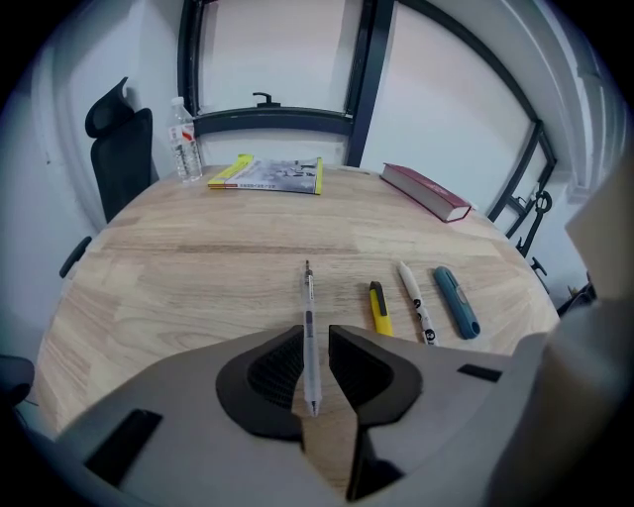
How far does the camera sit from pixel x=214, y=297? 13.3 cm
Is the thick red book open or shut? Shut
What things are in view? A wooden table with a plastic bottle, a magazine, a red book and several pens, plus a black chair, dark-framed windows and a gripper.
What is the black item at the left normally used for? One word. Sitting
